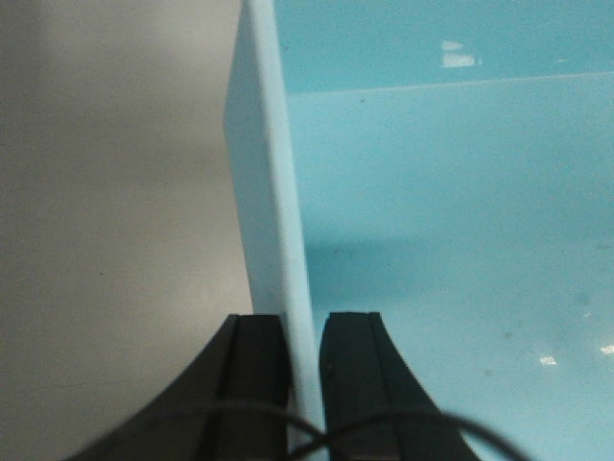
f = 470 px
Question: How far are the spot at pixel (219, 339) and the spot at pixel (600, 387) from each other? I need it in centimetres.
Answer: about 18.4cm

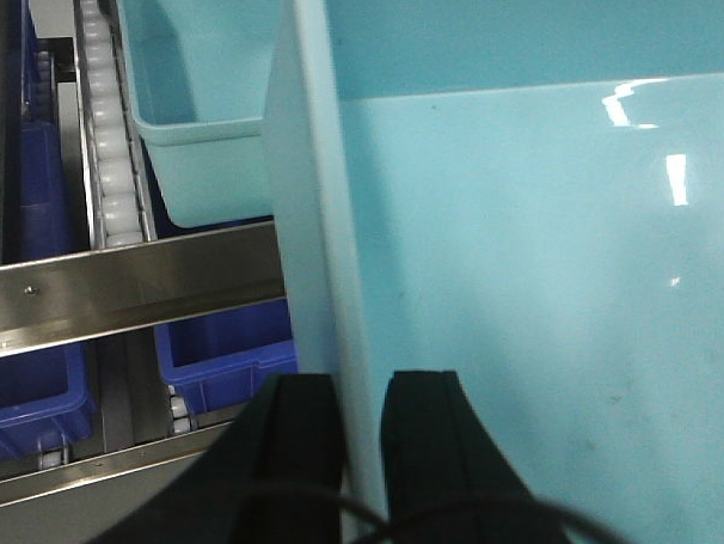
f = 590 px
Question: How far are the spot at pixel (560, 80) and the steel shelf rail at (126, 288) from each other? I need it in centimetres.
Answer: about 32.1cm

